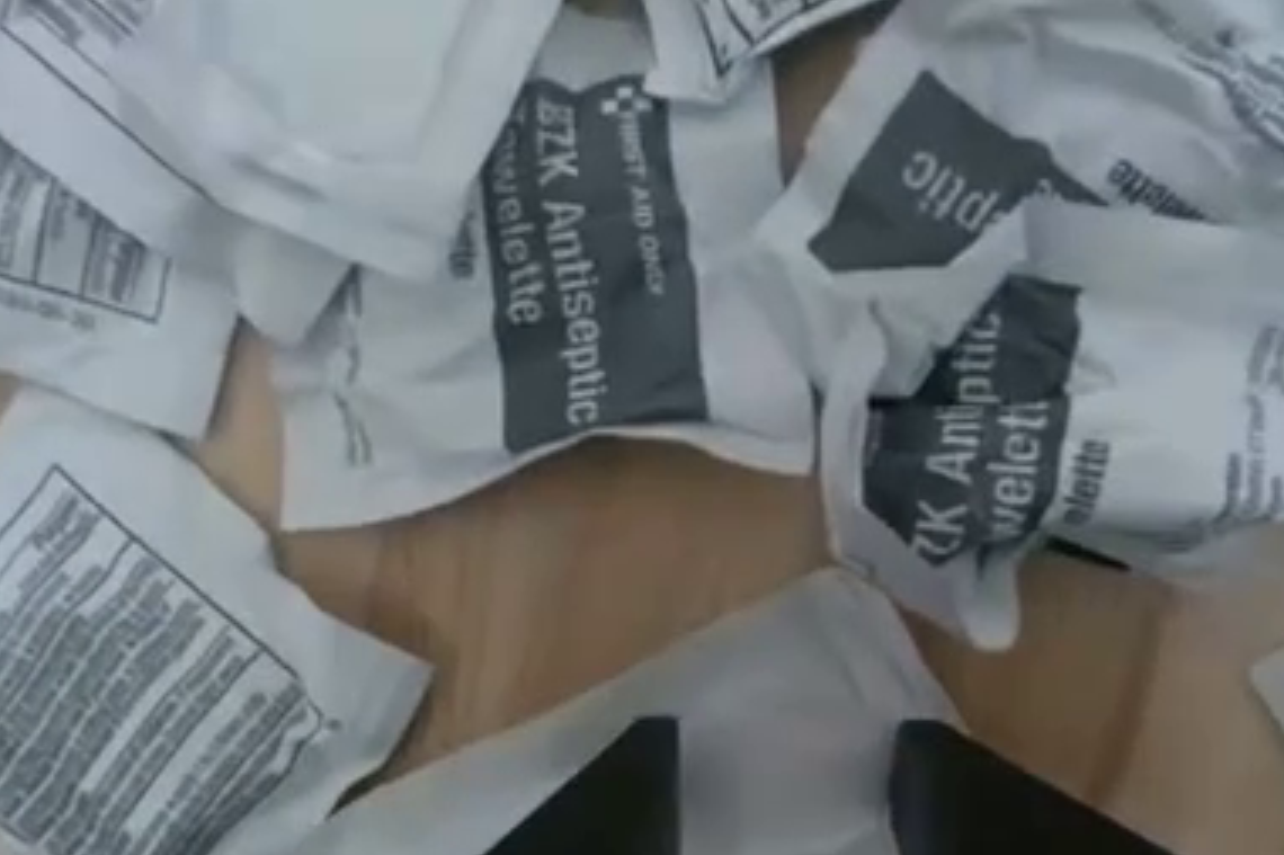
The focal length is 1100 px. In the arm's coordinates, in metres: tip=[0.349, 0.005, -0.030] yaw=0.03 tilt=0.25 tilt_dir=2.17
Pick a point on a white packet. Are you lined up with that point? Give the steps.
White packet: pixel (721, 775)
Where the gripper would land: (794, 760)
Gap right in the image ~ -0.006 m
Gap up in the image ~ 0.004 m
Image right, in the arm's axes = (cos(yaw), sin(yaw)) = (cos(0.03), sin(0.03)) = (1.000, 0.030)
Image up, in the arm's axes = (-sin(yaw), cos(yaw)) = (-0.030, 1.000)
Move = gap right * image right + gap up * image up = -0.006 * (1.000, 0.030) + 0.004 * (-0.030, 1.000) = (-0.006, 0.004) m
New position = tip + move = (0.349, 0.005) + (-0.006, 0.004) = (0.343, 0.009) m
Length of the move = sqrt((-0.006)**2 + 0.004**2) = 0.007 m
Lined up (within 0.02 m)? 0.007 < 0.02, so yes
